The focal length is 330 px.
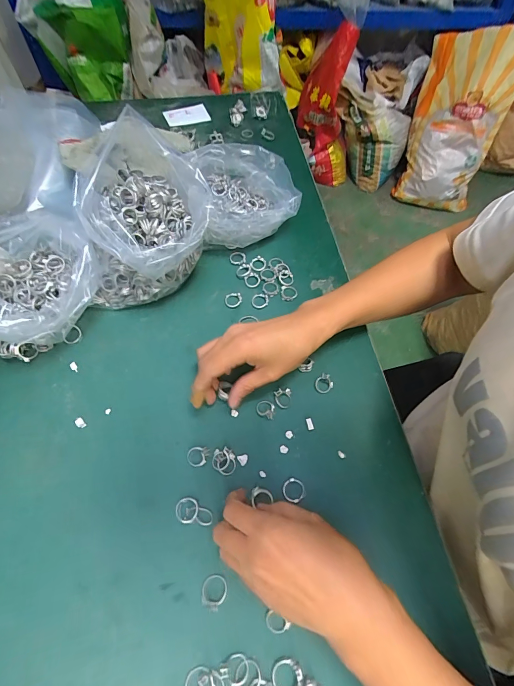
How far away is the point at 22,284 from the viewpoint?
1.191 ft

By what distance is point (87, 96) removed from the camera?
129.1cm

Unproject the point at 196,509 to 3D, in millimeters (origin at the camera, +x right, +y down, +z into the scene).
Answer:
(-54, 148, 297)

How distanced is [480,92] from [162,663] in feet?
6.10

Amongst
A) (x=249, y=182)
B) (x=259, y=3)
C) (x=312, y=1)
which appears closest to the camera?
(x=249, y=182)

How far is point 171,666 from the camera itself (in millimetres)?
252

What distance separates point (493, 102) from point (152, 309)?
66.93 inches

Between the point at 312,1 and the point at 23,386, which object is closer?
the point at 23,386

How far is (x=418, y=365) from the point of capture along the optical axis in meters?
0.55

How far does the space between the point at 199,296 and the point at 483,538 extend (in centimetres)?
34.3

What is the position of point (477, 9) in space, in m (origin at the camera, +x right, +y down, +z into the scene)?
(0.921, -1.390, 1.386)

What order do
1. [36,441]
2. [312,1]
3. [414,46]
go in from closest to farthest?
1. [36,441]
2. [312,1]
3. [414,46]

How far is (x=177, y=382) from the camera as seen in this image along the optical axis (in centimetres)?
36.0

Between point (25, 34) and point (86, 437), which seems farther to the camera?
point (25, 34)

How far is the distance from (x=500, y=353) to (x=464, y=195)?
5.706 feet

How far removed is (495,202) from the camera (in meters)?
0.31

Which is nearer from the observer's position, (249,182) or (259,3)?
(249,182)

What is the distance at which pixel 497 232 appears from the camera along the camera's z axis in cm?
28.2

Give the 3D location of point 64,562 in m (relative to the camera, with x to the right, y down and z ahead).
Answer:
(-0.162, 0.185, 0.280)

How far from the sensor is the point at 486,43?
1.25m

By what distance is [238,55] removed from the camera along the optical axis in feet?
4.17

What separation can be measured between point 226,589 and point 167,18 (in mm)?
1820

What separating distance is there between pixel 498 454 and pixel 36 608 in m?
0.36
